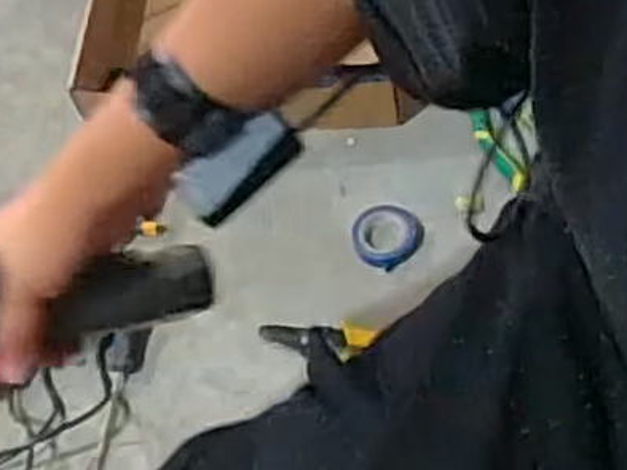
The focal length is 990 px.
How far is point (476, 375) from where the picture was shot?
1.582ft

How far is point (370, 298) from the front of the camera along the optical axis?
39.36 inches

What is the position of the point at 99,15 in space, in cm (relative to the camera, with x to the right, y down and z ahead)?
(-25.3, -26.2, 120.1)

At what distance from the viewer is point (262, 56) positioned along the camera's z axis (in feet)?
1.798

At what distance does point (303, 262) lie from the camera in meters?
1.043

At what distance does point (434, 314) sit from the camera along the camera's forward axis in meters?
0.504

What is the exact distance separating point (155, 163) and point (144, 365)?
0.449 meters

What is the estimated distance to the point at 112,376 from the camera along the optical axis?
97.5cm

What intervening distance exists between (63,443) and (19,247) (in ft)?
1.460

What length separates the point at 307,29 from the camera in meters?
0.539

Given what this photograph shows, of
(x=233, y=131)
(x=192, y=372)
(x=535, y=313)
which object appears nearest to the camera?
(x=535, y=313)

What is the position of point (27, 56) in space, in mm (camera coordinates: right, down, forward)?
(-342, -215, 1220)

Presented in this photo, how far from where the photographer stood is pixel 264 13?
1.760 ft

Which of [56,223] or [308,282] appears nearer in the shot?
[56,223]

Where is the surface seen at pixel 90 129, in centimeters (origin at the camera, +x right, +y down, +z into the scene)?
(-12.4, -5.9, 56.3)

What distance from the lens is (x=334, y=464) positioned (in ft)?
1.631

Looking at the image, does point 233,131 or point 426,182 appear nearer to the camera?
point 233,131

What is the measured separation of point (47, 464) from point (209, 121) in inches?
21.01

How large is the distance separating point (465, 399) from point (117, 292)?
0.236m

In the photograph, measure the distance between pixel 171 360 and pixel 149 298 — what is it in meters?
0.362

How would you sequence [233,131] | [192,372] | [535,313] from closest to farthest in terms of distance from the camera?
[535,313] < [233,131] < [192,372]

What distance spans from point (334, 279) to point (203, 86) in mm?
494

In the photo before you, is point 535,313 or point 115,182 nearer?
point 535,313
